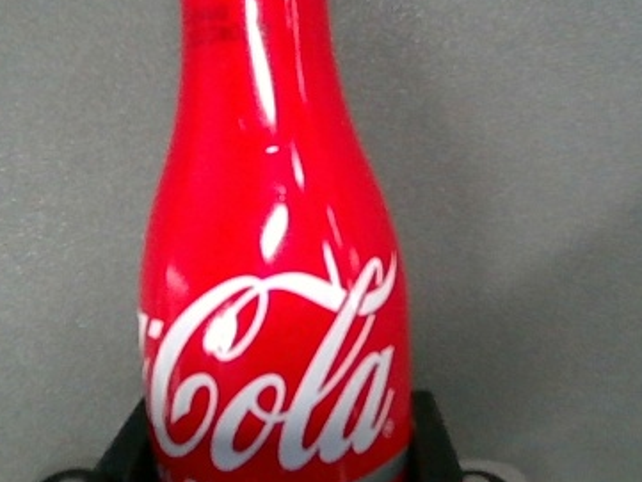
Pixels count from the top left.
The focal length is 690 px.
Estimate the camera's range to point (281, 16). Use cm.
around 11.0 cm

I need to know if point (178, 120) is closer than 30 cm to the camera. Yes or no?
yes

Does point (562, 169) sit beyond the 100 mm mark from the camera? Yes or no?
yes

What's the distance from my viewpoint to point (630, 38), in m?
around 0.147 m

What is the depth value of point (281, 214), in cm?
around 10.9 cm

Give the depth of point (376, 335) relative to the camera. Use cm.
around 11.5 cm

